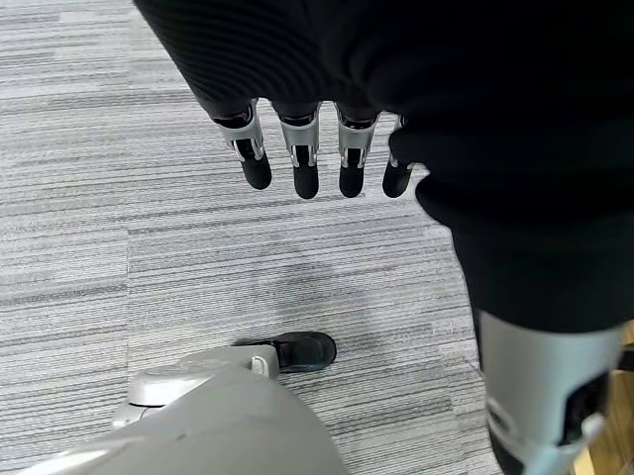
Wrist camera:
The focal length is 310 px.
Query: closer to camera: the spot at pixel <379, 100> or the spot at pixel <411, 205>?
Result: The spot at pixel <379, 100>.
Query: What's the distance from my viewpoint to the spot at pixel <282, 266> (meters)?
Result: Roughly 0.562 m.
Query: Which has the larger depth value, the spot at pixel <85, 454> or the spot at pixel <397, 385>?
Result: The spot at pixel <397, 385>.
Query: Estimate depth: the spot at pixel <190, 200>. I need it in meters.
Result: Roughly 0.573 m.
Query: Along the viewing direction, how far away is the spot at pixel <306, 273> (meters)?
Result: Roughly 0.563 m.
